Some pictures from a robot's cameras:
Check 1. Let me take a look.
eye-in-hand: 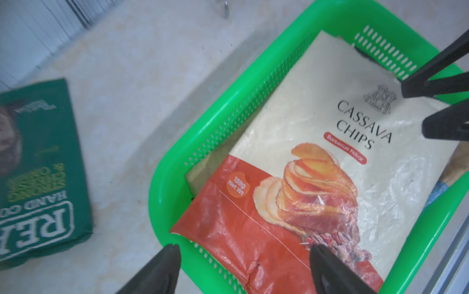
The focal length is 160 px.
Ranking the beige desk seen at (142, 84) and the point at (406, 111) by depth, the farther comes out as the beige desk seen at (142, 84).
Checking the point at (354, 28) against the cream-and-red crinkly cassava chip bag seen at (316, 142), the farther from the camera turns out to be the point at (354, 28).
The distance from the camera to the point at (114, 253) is 24 centimetres.
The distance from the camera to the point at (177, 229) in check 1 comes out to 16 centimetres.
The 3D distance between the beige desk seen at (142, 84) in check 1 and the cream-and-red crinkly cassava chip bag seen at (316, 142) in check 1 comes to 29 centimetres.
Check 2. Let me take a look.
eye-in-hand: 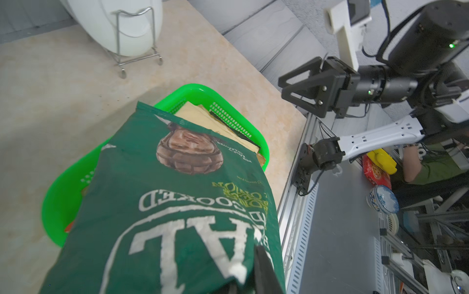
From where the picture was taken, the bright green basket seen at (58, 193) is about 22 centimetres away.
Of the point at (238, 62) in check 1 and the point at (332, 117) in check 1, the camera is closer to the point at (332, 117) in check 1.
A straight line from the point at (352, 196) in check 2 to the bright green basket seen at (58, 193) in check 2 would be 87 centimetres long.
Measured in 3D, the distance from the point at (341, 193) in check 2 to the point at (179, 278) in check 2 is 74 centimetres.
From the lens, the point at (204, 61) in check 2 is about 57 centimetres away.
